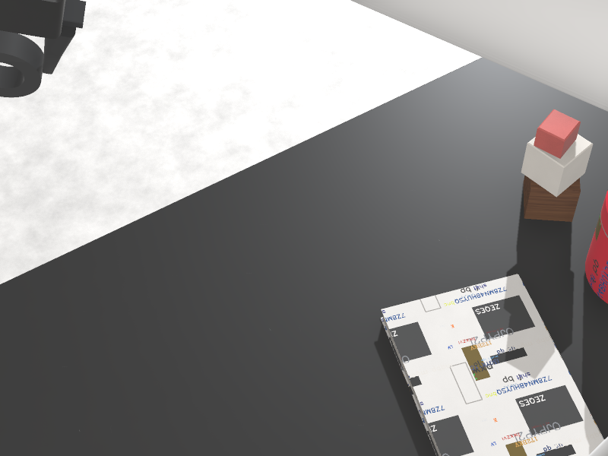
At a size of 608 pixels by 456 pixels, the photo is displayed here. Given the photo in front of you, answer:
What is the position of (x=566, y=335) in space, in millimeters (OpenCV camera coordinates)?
(222, 91, 920)

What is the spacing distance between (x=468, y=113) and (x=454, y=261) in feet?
0.609

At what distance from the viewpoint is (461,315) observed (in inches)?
36.14

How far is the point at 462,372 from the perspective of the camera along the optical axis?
0.884 m

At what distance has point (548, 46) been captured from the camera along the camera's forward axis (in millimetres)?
289

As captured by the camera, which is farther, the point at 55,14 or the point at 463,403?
the point at 463,403

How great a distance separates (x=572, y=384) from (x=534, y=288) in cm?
10.7

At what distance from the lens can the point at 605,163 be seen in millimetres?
1040

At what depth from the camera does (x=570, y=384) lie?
87.5cm

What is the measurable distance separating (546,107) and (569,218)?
0.146 meters

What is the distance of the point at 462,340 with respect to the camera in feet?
2.963

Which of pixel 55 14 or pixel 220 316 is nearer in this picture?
pixel 55 14

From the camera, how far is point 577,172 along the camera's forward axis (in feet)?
3.144

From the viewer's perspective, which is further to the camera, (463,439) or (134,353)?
(134,353)

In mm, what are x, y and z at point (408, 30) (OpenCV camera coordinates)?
(219, -413, 2277)

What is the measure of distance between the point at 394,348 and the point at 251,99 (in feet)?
4.287

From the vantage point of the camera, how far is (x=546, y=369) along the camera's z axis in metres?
0.884
